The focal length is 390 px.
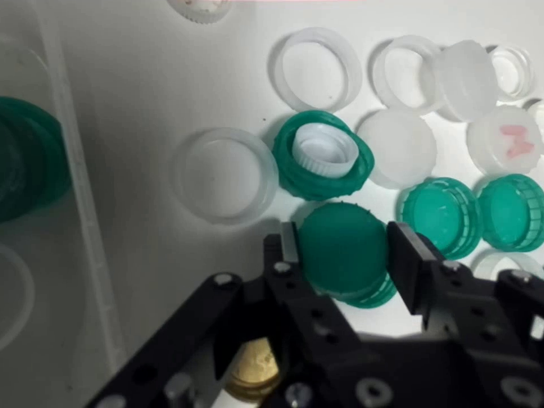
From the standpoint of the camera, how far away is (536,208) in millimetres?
206

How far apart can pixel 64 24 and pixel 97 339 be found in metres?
0.125

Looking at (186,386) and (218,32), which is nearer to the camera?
(186,386)

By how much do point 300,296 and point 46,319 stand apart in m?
0.096

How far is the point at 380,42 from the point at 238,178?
0.105m

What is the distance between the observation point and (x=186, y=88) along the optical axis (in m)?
0.166

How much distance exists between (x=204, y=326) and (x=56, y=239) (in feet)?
0.263

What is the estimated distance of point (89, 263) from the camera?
0.481 ft

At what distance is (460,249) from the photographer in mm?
190

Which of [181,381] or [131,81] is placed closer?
[181,381]

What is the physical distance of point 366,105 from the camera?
0.191m

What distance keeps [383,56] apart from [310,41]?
1.52 inches

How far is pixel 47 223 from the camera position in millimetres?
144

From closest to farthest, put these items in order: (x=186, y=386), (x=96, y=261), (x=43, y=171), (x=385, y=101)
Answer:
(x=186, y=386) → (x=43, y=171) → (x=96, y=261) → (x=385, y=101)

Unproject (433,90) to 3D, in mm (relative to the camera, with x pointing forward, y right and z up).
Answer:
(197, 82, 58)

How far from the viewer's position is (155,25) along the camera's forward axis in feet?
0.545

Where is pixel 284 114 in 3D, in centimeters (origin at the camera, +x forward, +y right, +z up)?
(17.8, 0.6, 4.1)

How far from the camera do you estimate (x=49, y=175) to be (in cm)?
12.8

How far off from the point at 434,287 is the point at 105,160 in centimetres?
12.7

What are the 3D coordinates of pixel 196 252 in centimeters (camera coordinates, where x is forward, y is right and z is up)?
(15.8, -3.1, -2.0)

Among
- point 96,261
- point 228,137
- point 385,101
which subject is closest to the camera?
point 96,261

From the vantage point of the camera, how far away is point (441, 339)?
0.306ft
